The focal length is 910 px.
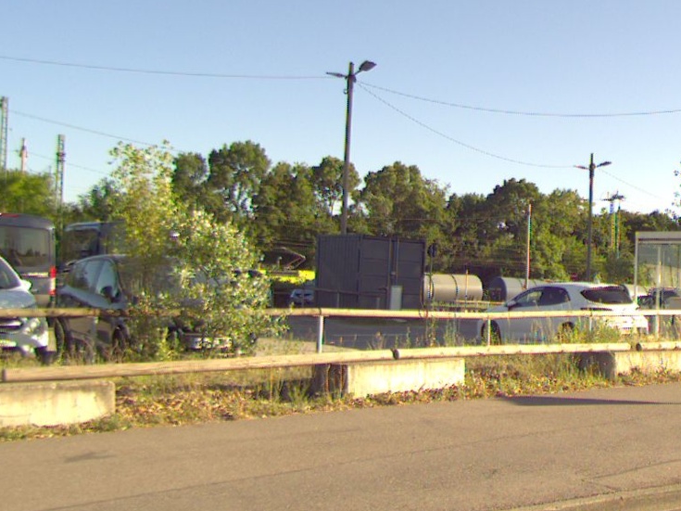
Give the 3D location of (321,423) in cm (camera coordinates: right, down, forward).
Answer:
(-13, 140, 813)

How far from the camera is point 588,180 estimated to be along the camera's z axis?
47.1 meters

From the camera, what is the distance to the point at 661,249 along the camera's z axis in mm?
24404

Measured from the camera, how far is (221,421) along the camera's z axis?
8.22 meters

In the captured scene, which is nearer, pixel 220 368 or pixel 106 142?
pixel 220 368

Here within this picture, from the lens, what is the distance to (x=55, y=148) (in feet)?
207

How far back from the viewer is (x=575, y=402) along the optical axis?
9218mm

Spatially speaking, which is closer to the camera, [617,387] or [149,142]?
[617,387]

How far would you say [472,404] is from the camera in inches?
357

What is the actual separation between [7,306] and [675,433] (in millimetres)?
7623

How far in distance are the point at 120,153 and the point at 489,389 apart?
5146 millimetres

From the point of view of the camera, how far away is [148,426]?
809 cm

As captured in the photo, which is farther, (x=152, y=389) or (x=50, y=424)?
(x=152, y=389)

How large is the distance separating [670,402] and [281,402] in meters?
4.02

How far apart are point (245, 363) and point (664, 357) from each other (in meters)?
5.89

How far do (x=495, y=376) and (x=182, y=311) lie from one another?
384 cm

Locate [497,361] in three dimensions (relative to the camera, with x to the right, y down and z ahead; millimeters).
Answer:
(2043, 1328, 11775)

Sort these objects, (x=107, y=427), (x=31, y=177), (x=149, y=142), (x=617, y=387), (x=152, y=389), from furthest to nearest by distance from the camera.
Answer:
(x=31, y=177)
(x=149, y=142)
(x=617, y=387)
(x=152, y=389)
(x=107, y=427)

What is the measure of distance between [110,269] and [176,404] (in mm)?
3399

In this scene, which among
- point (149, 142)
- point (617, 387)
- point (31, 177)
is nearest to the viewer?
point (617, 387)

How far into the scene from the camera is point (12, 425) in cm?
819

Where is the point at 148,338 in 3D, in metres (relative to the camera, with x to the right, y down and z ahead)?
(-2.17, 0.95, 11.36)

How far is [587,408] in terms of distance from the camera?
8879mm
